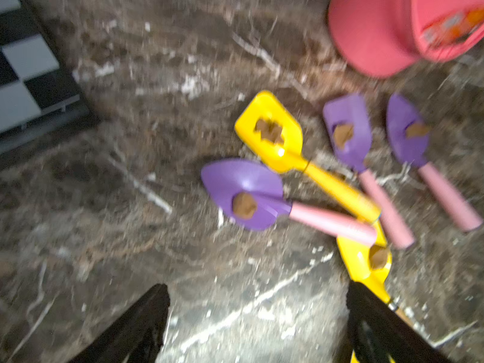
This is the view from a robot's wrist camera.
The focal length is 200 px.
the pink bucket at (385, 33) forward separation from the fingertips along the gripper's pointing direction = 10 in
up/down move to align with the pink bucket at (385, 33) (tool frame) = 5 in up
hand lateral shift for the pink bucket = 6 in right
